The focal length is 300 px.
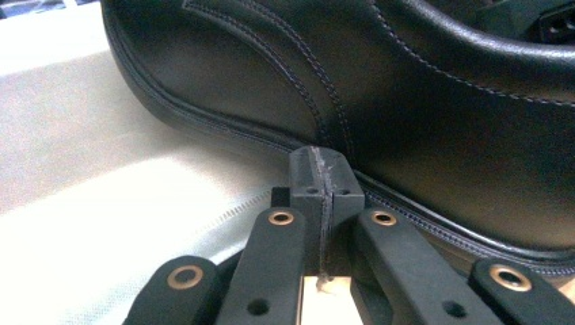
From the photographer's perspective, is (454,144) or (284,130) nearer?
(454,144)

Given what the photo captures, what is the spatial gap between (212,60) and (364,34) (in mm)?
62

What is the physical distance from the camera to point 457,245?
9.6 centimetres

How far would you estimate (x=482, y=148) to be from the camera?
79 mm

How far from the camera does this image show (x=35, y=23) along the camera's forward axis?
10.47 inches

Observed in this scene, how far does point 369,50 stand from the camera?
7.7 cm

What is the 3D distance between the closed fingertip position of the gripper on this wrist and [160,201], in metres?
0.092

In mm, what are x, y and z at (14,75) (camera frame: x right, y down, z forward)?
(-205, -66, 219)

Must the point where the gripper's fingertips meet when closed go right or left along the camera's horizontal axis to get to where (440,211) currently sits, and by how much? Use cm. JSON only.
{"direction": "right", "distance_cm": 4.0}

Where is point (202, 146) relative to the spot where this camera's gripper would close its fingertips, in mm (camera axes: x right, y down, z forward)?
(-63, -17, 71)

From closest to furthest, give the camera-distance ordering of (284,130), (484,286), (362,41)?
(484,286) → (362,41) → (284,130)

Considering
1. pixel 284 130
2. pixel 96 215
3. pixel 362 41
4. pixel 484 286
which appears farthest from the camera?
pixel 96 215

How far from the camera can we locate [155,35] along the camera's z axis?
0.118 m

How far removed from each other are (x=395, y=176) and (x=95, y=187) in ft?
0.514

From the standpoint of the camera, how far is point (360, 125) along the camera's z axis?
0.091 m

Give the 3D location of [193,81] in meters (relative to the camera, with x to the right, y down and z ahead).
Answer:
(-0.038, -0.032, 0.117)

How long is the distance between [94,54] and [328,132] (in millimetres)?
237

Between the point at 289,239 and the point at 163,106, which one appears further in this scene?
the point at 163,106

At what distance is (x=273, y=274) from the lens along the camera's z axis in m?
0.054

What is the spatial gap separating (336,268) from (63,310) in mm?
122

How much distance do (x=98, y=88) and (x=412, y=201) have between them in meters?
0.225

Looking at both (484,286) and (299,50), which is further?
(299,50)

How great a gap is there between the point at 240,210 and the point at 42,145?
0.132 meters

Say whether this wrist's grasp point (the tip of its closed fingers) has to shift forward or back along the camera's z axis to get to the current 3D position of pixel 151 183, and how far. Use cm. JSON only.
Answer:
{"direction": "forward", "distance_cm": 5.2}

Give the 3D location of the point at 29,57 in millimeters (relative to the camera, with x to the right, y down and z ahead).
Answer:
(-206, -84, 233)

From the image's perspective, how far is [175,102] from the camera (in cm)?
13.1

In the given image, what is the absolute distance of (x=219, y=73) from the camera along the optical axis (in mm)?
106
